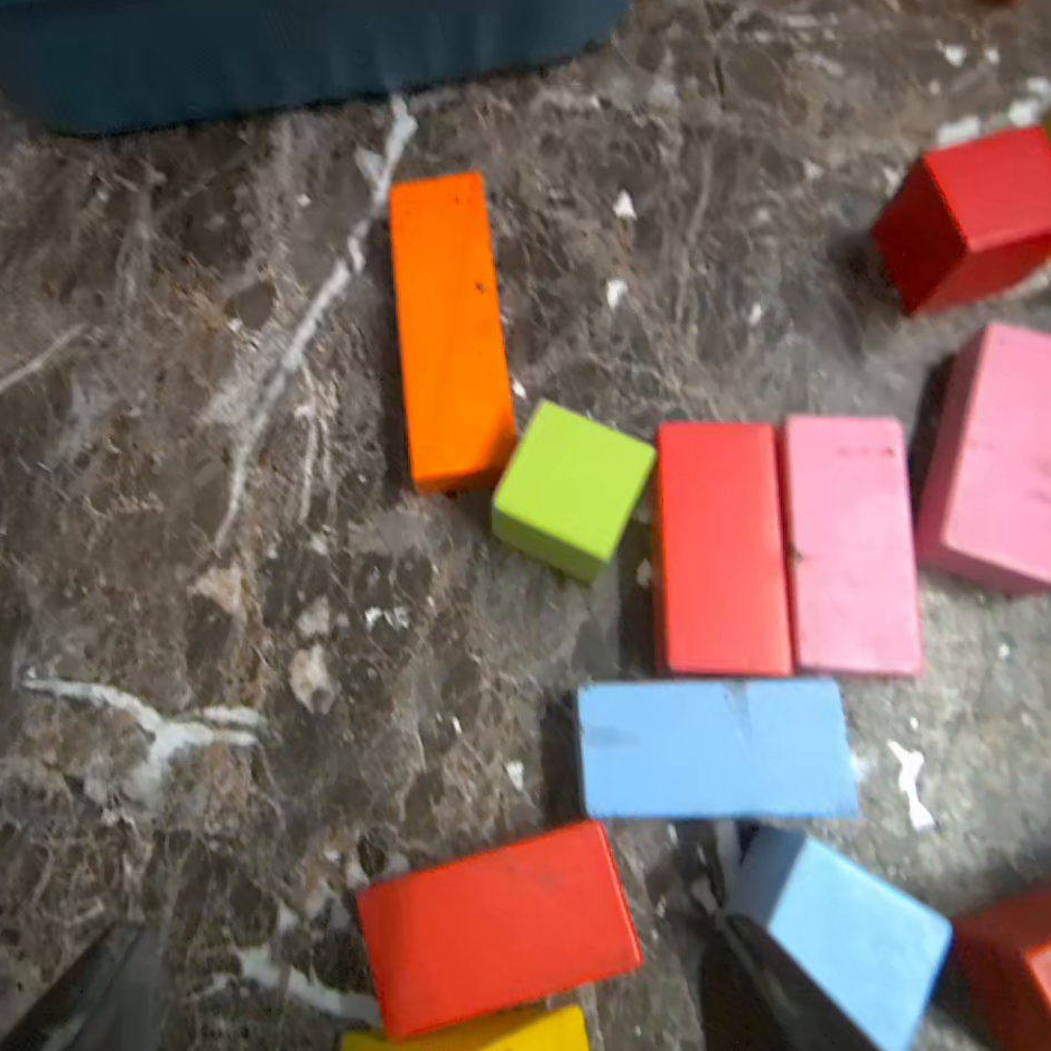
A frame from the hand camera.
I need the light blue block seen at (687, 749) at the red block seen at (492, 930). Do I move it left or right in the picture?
left
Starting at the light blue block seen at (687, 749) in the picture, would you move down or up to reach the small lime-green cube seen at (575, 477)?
up
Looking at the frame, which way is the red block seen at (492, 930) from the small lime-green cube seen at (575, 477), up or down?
down
